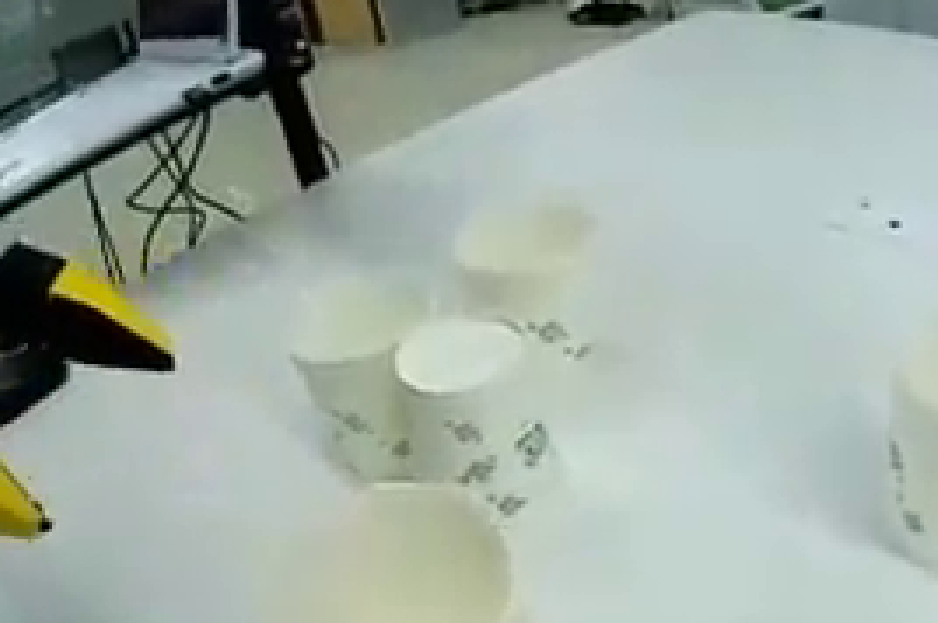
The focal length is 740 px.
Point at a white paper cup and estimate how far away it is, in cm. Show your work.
Location: (470, 379)
Edge pixels: (412, 429), (540, 409)
Size in pixels = sqrt((540 - 412)**2 + (429 - 409)**2) = 130 px
True size ~ 5.0 cm
Distance from the camera = focal length * true size / size in pixels = 740 * 5.0 / 130 = 28.5 cm
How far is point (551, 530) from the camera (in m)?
0.304
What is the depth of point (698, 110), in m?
0.690
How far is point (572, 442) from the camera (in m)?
0.347
